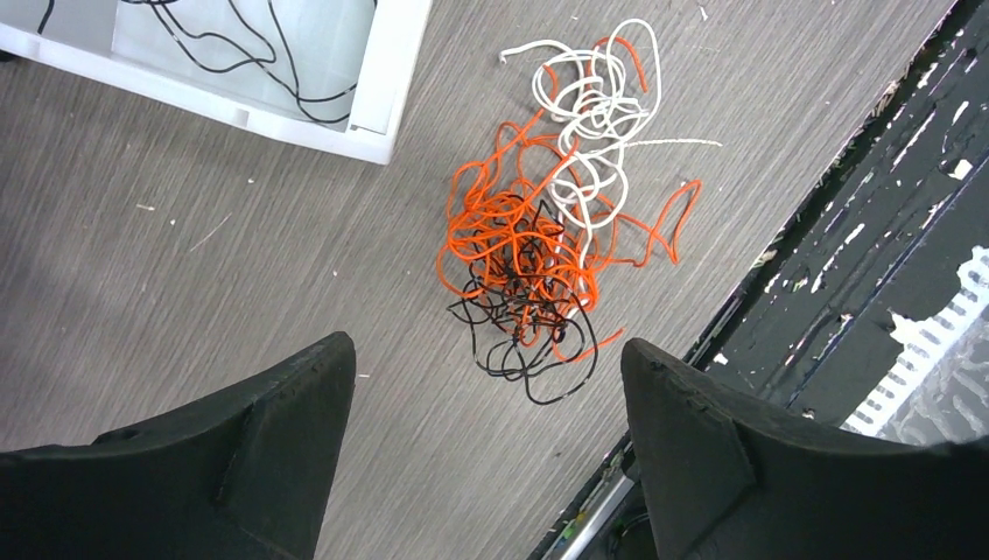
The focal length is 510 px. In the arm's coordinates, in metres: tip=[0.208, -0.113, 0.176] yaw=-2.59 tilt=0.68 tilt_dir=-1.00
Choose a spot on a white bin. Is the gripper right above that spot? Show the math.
White bin: pixel (104, 40)
Going straight down, the gripper lands at: (493, 267)
Gap right in the image ≈ -0.214 m
Gap up in the image ≈ 0.123 m
Image right, in the arm's axes = (cos(yaw), sin(yaw)) = (cos(-2.59), sin(-2.59)) = (-0.852, -0.524)
Image up, in the arm's axes = (-sin(yaw), cos(yaw)) = (0.524, -0.852)
Move = gap right · image right + gap up · image up = -0.214 · (-0.852, -0.524) + 0.123 · (0.524, -0.852) = (0.247, 0.007) m
Target = tip + move = (0.208, -0.113) + (0.247, 0.007) = (0.455, -0.106) m
Length of the move = √(0.247² + 0.007²) = 0.247 m
Lined up (within 0.02 m)? 0.247 ≥ 0.02, so no
